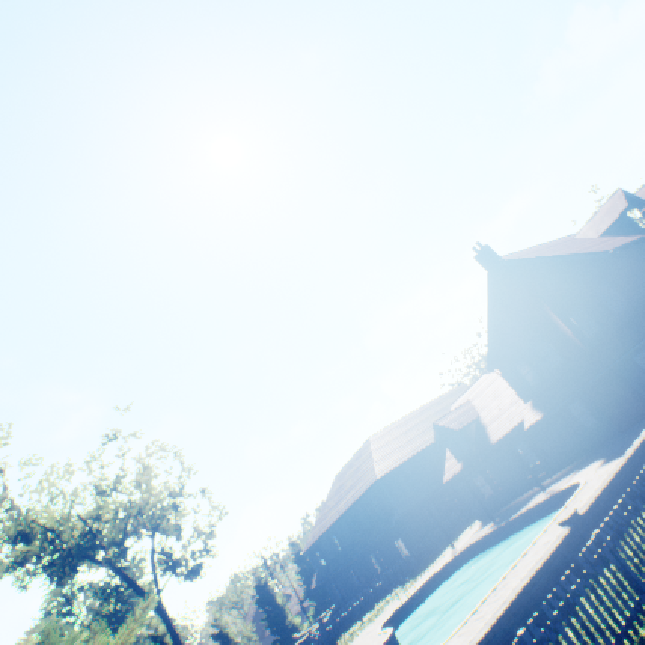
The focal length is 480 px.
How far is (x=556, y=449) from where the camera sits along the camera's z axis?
27377 mm

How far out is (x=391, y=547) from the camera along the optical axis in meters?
43.7

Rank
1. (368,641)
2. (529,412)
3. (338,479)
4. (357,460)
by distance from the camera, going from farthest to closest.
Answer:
(338,479), (357,460), (529,412), (368,641)

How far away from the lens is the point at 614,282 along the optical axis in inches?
867

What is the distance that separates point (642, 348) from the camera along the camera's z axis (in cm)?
2184

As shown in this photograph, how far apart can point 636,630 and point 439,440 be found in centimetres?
2827

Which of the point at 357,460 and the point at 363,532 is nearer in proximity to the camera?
the point at 363,532

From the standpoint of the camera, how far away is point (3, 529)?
38.1 metres

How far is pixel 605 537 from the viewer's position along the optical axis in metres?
7.89

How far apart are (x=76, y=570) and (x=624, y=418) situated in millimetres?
37821

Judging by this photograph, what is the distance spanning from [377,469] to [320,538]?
14.9 meters

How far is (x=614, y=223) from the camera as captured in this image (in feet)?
86.8

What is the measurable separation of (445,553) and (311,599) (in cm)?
3416

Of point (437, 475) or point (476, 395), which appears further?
point (437, 475)

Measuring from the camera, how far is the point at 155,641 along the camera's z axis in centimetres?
5396

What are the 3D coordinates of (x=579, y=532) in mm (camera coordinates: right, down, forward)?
(6311, 5077, 11522)

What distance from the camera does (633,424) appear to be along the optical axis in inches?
894

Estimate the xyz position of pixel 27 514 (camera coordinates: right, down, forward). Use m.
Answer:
(-18.96, 12.38, 36.09)

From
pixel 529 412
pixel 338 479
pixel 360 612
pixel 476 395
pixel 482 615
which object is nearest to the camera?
pixel 482 615

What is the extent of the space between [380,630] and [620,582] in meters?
19.5

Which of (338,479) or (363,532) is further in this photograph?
(338,479)

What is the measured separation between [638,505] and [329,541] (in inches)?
1889

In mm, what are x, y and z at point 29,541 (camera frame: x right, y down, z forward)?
(-19618, 14737, 37727)
